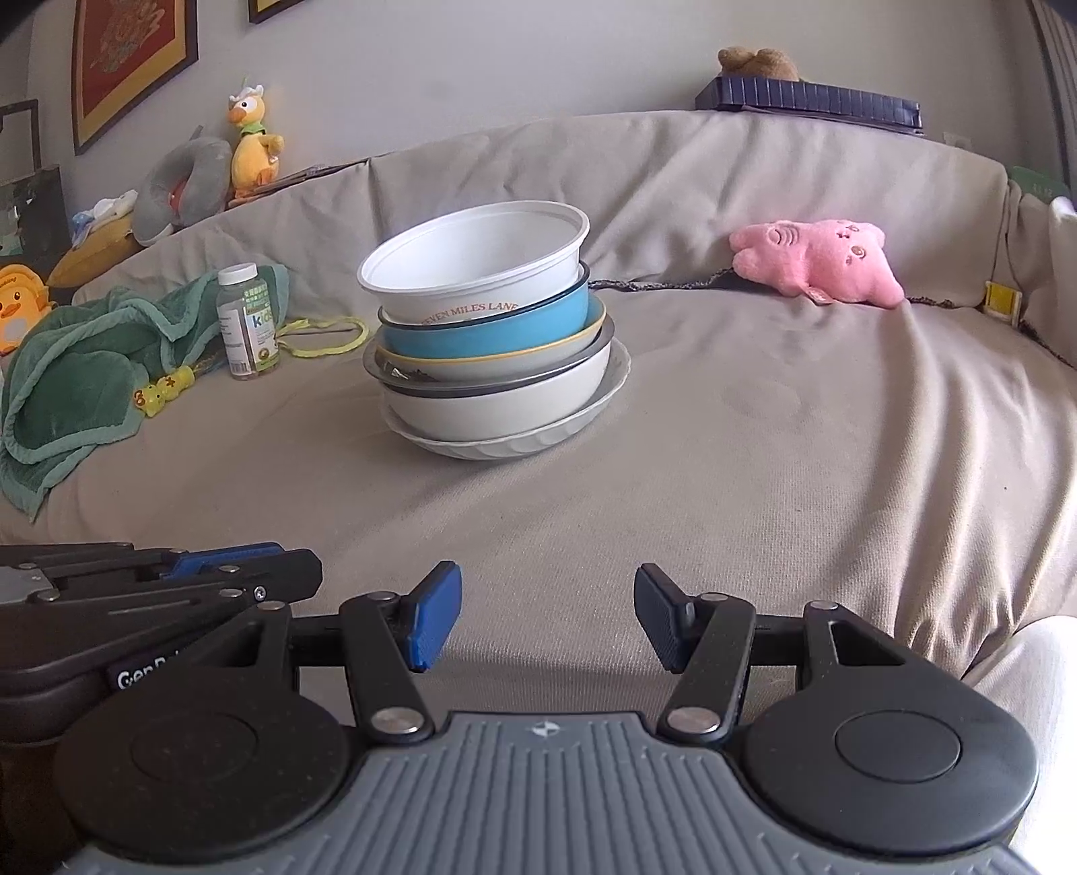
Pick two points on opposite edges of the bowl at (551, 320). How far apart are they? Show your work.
Real size ~ 13.1 cm
Edge pixels: (384, 346), (588, 299)
Apparent size = sqrt((588 - 384)**2 + (346 - 299)**2) = 209 px
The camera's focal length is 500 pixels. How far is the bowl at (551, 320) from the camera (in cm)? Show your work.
Depth = focal length * real size / apparent size = 500 * 13.1 / 209 = 31.3 cm
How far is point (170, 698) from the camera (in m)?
0.050
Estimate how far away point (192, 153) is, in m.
0.796
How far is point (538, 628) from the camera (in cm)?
21.7
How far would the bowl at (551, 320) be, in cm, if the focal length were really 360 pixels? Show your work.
Depth = focal length * real size / apparent size = 360 * 13.1 / 209 = 22.6 cm
